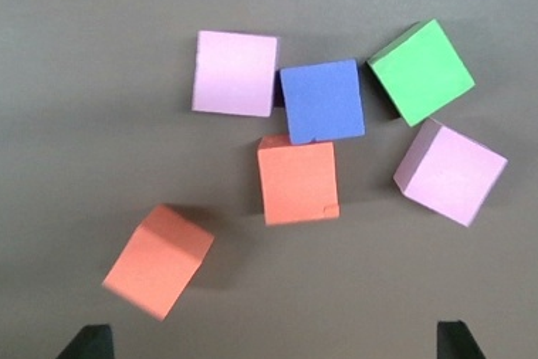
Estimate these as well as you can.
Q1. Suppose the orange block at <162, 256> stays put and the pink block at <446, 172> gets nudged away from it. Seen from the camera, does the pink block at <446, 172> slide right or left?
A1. right

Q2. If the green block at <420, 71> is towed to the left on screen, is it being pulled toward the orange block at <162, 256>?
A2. yes

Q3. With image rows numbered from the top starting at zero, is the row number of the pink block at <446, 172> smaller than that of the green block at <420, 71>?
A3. no

